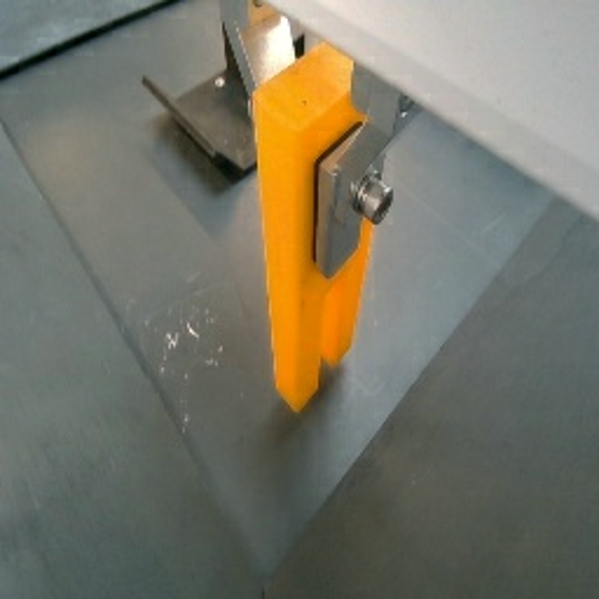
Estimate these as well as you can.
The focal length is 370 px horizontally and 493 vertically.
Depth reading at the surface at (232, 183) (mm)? ~339 mm
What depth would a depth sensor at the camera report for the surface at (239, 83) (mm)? ~398 mm
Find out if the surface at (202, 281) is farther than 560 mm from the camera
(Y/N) N
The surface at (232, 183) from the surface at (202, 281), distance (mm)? ~88 mm
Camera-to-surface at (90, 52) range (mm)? ~445 mm
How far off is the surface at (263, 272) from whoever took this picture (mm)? ~292 mm
